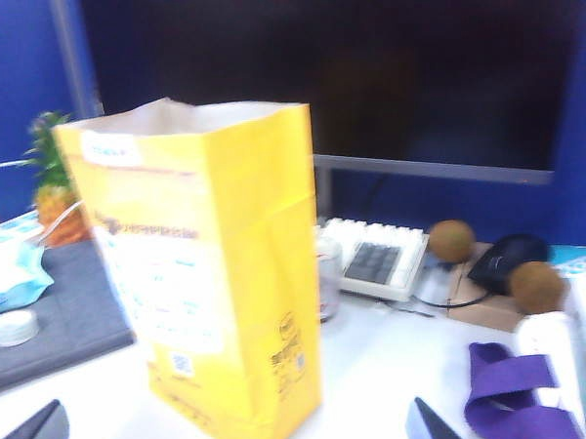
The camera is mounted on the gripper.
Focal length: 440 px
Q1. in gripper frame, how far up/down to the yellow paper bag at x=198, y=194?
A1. down: 3.9 cm

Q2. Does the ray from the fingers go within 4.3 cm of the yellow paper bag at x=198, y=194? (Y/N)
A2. N

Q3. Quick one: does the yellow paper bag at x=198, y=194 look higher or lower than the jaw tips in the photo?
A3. higher

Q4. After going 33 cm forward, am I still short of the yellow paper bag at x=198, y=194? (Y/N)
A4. N

